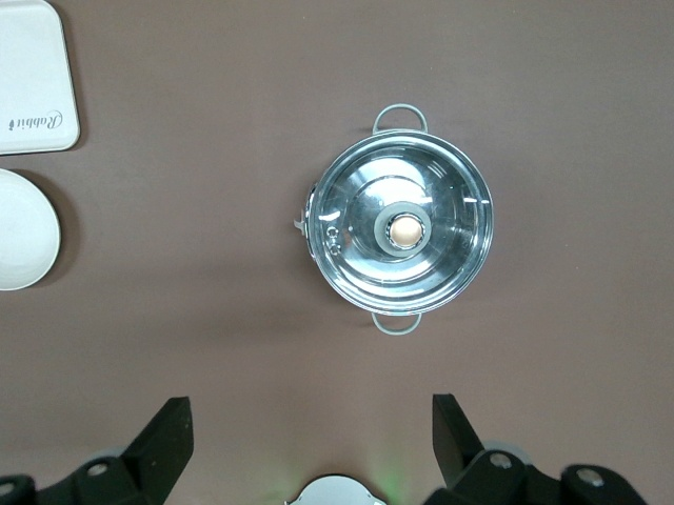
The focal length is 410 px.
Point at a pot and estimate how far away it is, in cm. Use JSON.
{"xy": [396, 223], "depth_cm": 48.1}
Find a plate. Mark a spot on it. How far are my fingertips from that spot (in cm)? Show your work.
Where the fingertips would meet: at (312, 402), depth ≈ 16.4 cm
Plate: at (28, 221), depth ≈ 66.4 cm
Forward = object depth − fingertip depth = 66.4 − 16.4 = 50.0 cm
Right of the fingertips ≈ -50.0 cm
Down from the fingertips ≈ -11.4 cm
Straight-line distance = √(forward² + right² + down²) = √(50.0² + (-50.0)² + (-11.4)²) = 71.6 cm
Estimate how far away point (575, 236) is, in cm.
65.9
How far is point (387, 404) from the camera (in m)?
0.712
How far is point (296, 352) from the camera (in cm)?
69.9
